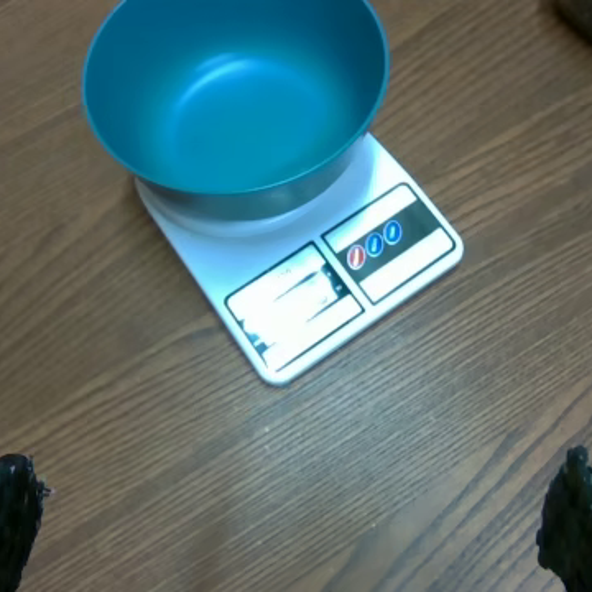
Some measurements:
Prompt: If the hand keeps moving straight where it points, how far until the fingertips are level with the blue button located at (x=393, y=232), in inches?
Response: 9.8 inches or so.

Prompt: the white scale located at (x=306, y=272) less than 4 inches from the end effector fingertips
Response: No

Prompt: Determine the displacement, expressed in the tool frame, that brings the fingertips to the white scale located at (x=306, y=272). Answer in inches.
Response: It's 0.2 inches to the right, 2.3 inches down and 9.1 inches forward.

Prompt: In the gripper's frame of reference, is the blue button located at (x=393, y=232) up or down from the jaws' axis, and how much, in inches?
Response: The up/down move of the end effector in its own frame that lines it up with the blue button located at (x=393, y=232) is 1.6 inches down.

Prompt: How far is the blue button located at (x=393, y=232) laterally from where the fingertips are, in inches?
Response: Estimate: 2.3 inches to the right.

